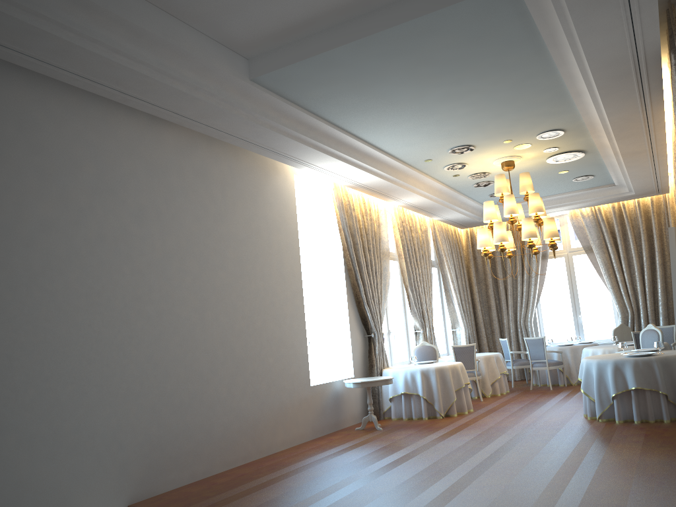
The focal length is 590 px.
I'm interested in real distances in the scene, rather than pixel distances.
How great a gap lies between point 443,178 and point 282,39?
592 cm

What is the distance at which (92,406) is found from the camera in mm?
5552

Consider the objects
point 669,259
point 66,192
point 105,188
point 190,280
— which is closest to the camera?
point 66,192

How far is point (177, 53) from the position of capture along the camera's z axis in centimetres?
563

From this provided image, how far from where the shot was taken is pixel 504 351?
13642mm

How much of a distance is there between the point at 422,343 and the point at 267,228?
185 inches

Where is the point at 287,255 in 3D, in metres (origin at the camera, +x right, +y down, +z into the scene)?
(-0.76, 0.03, 8.77)

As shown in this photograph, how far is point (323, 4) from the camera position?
555 cm

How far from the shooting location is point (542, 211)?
9.87 meters

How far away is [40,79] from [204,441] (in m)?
4.20

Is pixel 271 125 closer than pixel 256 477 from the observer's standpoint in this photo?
No

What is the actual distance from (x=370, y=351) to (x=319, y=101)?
4.89 m

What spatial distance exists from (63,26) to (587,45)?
4.80 metres

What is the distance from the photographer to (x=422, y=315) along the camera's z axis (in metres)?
12.5

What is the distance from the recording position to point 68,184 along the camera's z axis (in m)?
5.68

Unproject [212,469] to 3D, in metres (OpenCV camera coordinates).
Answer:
(-1.45, 2.51, 6.79)

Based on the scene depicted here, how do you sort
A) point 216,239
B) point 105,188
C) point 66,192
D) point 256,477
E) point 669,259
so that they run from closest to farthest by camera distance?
point 66,192 < point 105,188 < point 256,477 < point 216,239 < point 669,259

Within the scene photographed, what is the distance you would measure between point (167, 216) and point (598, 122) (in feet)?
20.7

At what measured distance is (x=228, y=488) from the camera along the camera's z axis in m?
6.05

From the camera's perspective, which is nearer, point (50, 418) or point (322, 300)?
point (50, 418)

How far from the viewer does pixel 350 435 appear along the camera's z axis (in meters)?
8.70

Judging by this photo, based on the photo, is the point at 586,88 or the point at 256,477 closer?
the point at 256,477

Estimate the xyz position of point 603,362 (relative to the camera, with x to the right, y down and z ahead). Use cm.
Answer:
(365, 150, 804)
